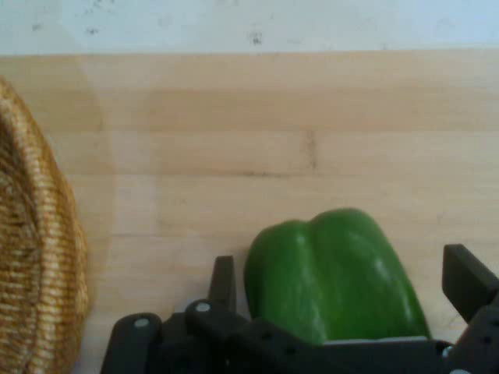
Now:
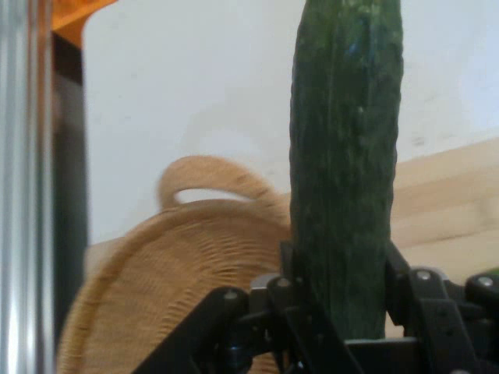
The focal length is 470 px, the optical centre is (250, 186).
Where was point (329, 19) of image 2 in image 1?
out of view
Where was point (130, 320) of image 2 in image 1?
out of view
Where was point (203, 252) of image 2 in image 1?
out of view
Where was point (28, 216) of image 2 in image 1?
out of view
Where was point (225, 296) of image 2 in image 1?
moved
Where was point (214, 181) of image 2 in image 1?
out of view
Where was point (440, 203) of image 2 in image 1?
[253, 126]
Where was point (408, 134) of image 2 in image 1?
[243, 23]
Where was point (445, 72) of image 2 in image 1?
out of view
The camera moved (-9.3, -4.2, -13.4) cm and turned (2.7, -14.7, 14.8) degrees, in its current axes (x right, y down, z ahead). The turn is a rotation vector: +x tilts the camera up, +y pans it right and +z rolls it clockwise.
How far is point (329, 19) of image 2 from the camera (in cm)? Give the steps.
In image 1: out of view, so can't triangulate
Depth: about 13.5 cm
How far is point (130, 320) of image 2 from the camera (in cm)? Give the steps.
In image 1: out of view, so can't triangulate
Depth: about 43.2 cm
